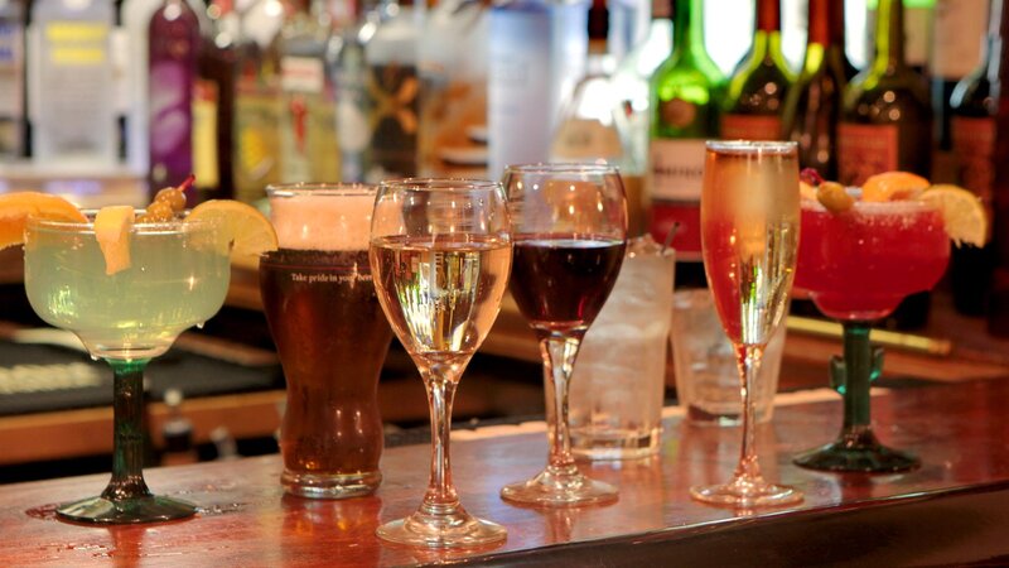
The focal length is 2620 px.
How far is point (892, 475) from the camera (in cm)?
151.9
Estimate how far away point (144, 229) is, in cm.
136.5
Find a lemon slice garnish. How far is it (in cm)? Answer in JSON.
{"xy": [239, 229], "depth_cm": 140.2}
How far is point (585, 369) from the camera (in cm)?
160.4
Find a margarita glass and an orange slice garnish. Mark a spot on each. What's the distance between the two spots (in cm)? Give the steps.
Margarita glass: at (125, 327), depth ~ 137.6 cm
Orange slice garnish: at (115, 236), depth ~ 134.9 cm
Gap across the image ~ 4.7 cm
Depth gap = 137.6 - 134.9 = 2.7 cm
Straight-line distance = sqrt(gap across the image**2 + depth gap**2) = sqrt(4.7**2 + 2.7**2) = 5.4 cm
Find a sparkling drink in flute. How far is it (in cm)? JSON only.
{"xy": [751, 280], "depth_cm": 145.3}
